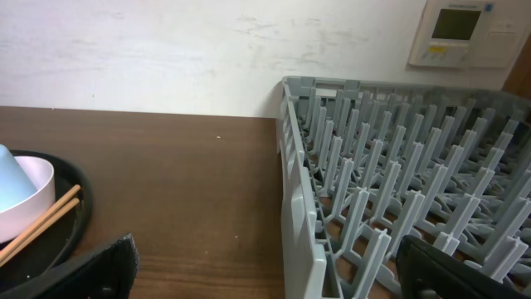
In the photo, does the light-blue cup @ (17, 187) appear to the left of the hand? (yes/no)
Yes.
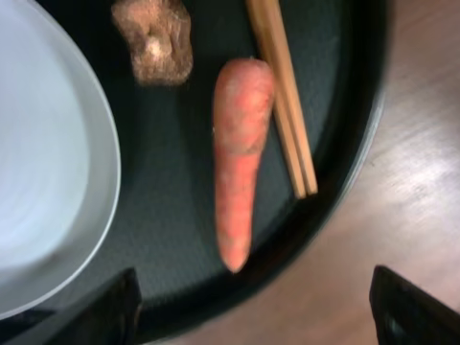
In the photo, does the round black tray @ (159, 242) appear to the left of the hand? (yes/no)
Yes.
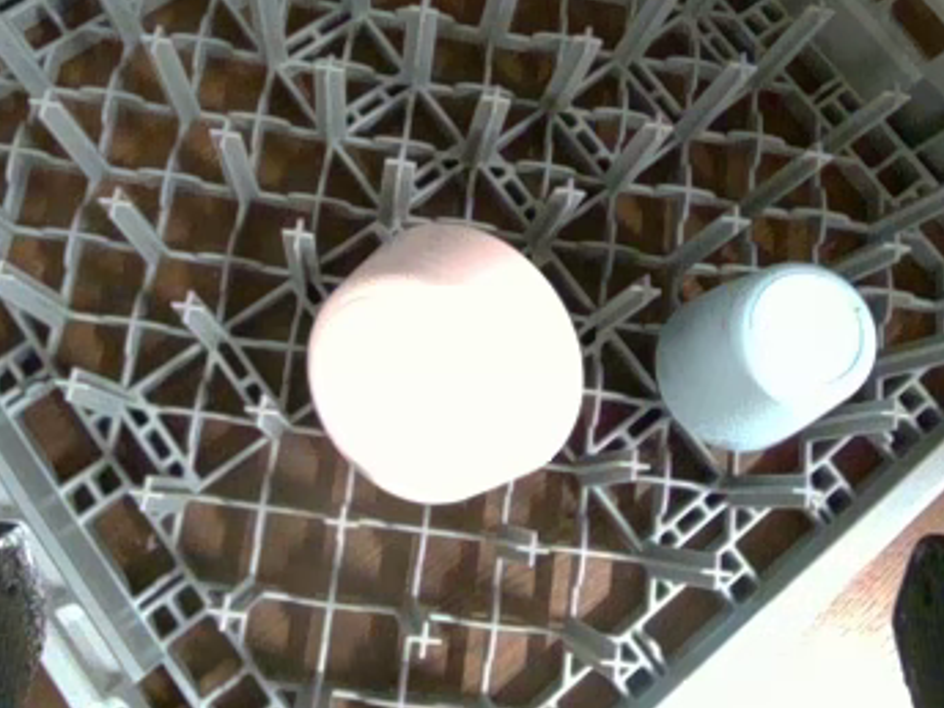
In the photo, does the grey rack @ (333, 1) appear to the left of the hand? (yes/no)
Yes.
